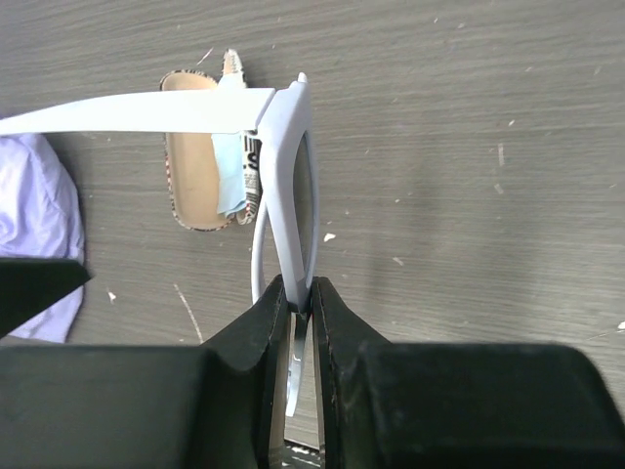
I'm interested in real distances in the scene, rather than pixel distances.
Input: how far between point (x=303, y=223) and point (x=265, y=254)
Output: 0.253 metres or so.
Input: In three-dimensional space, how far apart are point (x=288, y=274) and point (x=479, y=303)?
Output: That's roughly 0.233 metres.
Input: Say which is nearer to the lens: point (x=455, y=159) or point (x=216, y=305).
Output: Point (x=455, y=159) is nearer.
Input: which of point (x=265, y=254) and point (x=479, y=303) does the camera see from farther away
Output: Looks like point (x=265, y=254).
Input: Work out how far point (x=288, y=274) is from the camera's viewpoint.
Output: It's about 0.111 metres away.
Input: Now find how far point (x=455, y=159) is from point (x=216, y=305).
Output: It's about 0.262 metres.
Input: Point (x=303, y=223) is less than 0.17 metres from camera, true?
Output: yes
